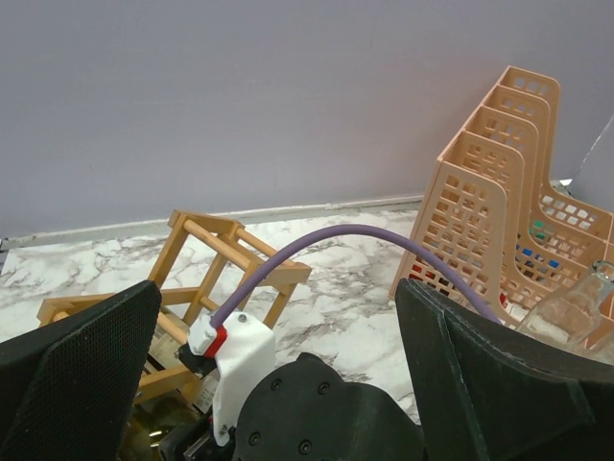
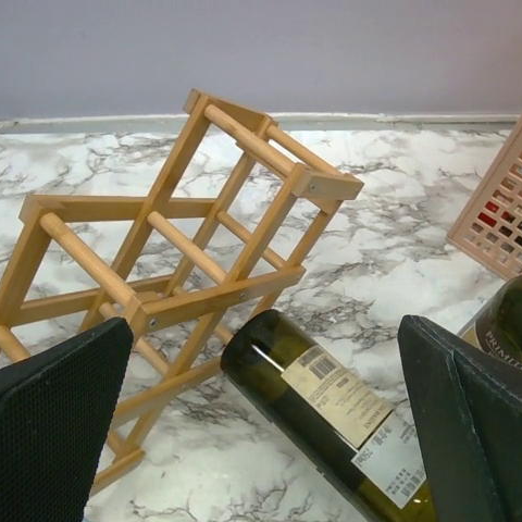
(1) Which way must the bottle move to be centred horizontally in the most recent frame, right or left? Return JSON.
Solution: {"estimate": "left"}
